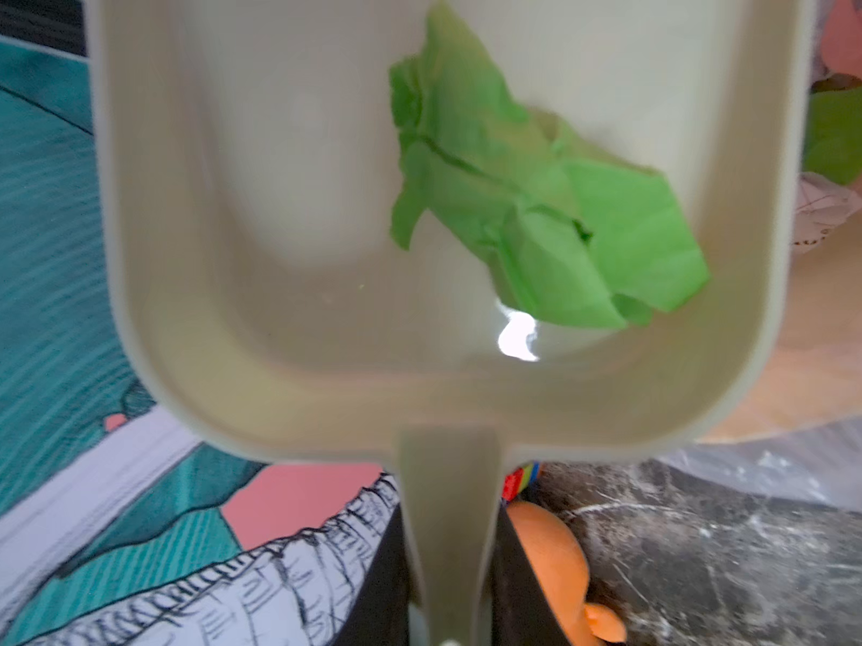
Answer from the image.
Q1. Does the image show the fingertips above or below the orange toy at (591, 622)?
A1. above

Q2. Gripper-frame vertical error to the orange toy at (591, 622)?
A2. 37 cm down

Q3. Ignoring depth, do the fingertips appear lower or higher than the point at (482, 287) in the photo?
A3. lower

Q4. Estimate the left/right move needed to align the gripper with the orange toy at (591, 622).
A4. 15 cm right

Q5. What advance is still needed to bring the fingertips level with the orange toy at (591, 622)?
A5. 15 cm

